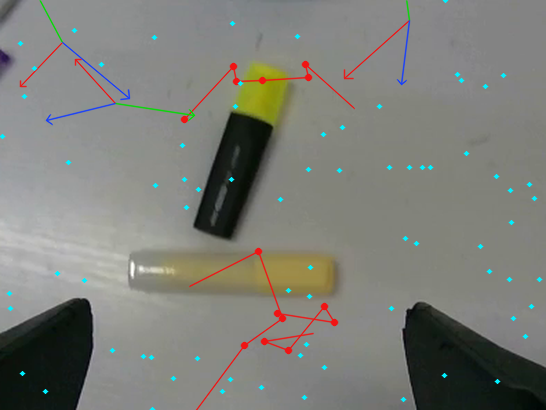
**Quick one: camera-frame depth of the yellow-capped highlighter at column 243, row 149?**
About 31.9 cm.

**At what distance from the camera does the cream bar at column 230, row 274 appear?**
About 30.7 cm.

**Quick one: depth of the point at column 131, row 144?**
About 33.4 cm.

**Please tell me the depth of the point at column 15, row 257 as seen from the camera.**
About 32.0 cm.

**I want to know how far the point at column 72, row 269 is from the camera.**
About 31.9 cm.

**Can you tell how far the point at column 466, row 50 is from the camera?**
About 34.8 cm.

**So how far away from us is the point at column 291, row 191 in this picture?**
About 32.9 cm.

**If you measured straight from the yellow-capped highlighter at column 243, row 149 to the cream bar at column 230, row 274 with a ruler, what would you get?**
About 7.3 cm.

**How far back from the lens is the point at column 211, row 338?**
About 31.1 cm.

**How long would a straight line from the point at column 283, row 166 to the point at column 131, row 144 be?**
About 9.4 cm.

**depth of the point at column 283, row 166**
About 33.2 cm.

